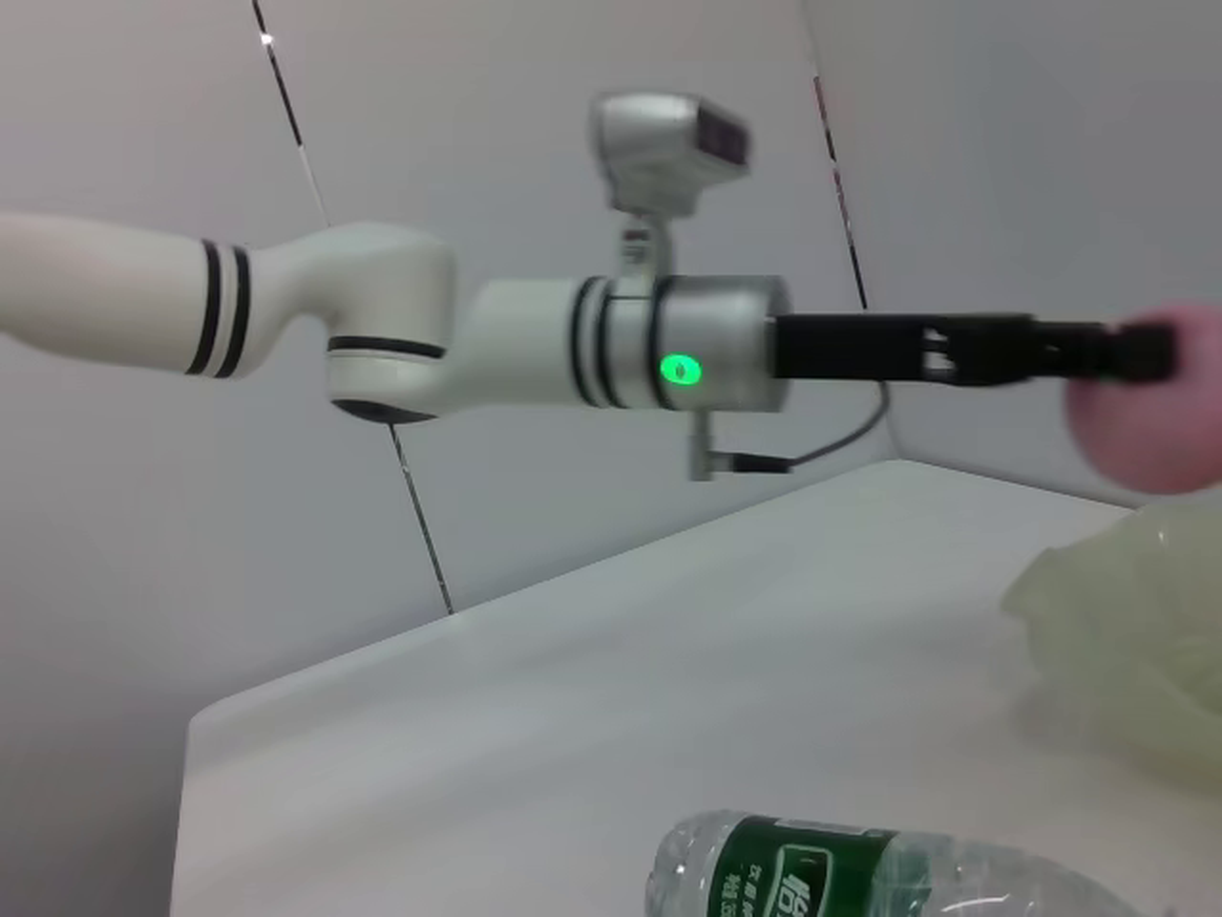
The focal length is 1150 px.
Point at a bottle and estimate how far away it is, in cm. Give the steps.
Position in the image: (858, 877)
Endpoints: (653, 863), (1060, 863)
Apparent size = 1060 − 653 = 407 px
True size ≈ 12.8 cm
Depth = focal length × true size ÷ apparent size = 1150 × 12.8 ÷ 407 = 36.2 cm
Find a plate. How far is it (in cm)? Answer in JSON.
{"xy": [1127, 623], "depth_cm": 52.6}
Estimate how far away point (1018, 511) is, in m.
0.79
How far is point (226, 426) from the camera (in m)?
0.84
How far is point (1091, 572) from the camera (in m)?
0.55
